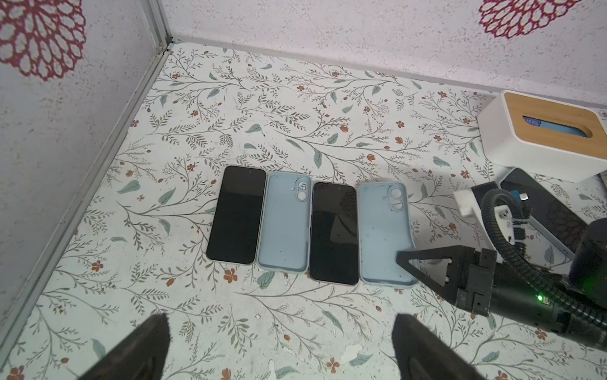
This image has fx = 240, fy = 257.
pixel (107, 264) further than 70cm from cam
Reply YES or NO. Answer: NO
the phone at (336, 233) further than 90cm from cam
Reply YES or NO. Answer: NO
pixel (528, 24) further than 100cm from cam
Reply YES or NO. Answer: NO
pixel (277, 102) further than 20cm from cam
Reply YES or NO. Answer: YES
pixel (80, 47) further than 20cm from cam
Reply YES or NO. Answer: YES
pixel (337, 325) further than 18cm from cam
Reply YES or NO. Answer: YES
